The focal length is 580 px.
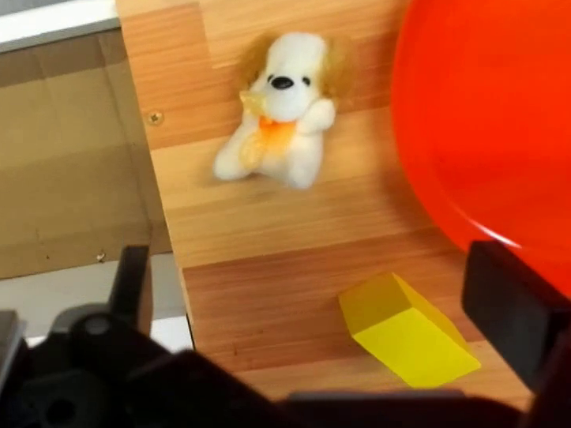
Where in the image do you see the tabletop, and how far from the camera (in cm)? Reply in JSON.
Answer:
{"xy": [260, 223], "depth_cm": 27.6}

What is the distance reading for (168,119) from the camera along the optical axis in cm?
26.1

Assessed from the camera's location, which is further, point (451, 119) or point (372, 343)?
point (451, 119)

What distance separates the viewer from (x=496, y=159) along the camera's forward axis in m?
0.263

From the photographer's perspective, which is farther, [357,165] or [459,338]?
[357,165]

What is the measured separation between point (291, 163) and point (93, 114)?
17.0cm

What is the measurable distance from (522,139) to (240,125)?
0.394 feet

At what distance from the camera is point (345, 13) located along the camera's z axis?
0.825ft

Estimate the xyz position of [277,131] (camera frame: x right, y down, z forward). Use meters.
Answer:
(-0.004, -0.034, 0.236)

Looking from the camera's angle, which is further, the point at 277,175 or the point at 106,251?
the point at 106,251

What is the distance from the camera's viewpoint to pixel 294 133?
0.235 meters

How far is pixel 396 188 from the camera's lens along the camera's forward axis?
0.274 m

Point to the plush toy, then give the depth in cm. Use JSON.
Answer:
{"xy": [282, 112], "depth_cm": 22.6}

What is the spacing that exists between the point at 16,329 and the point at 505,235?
0.731 ft

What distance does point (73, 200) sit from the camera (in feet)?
1.213

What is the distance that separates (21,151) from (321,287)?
211 mm

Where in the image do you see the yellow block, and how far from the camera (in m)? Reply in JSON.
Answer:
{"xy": [409, 330], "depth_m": 0.223}

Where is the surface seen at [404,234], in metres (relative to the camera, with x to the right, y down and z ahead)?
(0.055, 0.010, 0.279)

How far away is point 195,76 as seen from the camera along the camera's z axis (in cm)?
25.6

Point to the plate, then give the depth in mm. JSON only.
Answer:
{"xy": [567, 97], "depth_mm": 255}

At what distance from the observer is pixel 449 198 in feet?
0.868
